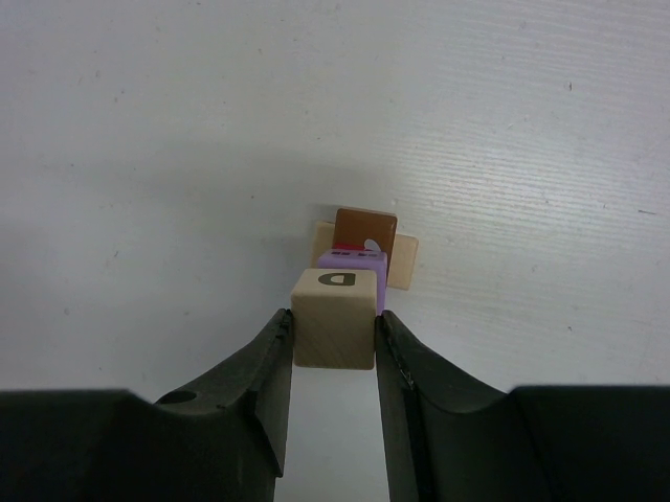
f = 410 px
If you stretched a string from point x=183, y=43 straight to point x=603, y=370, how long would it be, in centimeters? Roughly 30.9 cm.
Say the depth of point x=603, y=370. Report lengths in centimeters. Roughly 23.7 cm.
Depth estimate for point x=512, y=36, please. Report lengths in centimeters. Roughly 21.7 cm.
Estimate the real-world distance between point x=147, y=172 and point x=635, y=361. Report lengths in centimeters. Roughly 31.0 cm.
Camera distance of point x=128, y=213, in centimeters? Roughly 25.5 cm.
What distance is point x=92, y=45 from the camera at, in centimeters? Roughly 24.1 cm.
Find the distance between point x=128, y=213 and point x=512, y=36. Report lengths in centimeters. Roughly 24.5 cm.
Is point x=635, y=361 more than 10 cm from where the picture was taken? Yes.
